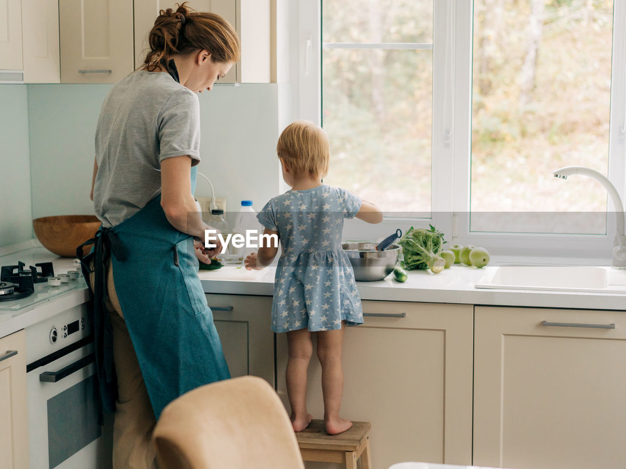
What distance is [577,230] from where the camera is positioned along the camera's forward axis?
2.65 m

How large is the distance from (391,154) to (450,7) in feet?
1.86

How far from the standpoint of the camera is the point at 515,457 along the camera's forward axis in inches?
83.8

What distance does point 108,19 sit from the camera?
93.0 inches

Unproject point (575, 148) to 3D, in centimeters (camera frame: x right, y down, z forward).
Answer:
(95, -31, 261)

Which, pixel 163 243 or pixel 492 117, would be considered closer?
pixel 163 243

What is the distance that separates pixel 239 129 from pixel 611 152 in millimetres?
1334

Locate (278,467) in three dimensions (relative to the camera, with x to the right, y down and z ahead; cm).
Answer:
(-4, 29, 89)

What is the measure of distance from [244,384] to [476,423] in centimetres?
143

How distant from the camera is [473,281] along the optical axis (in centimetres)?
222

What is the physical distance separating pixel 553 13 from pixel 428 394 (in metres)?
1.42

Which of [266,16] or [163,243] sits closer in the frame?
[163,243]

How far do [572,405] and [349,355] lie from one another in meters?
0.66

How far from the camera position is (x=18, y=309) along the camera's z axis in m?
1.74

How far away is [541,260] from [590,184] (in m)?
0.34

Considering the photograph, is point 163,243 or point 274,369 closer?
point 163,243

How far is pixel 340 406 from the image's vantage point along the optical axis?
225 centimetres

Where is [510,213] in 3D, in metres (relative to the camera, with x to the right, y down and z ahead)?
(0.74, -0.08, 2.70)

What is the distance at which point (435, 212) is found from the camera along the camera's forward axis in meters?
2.72

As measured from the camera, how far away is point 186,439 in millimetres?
740

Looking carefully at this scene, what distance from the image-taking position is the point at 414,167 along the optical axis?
2717 mm
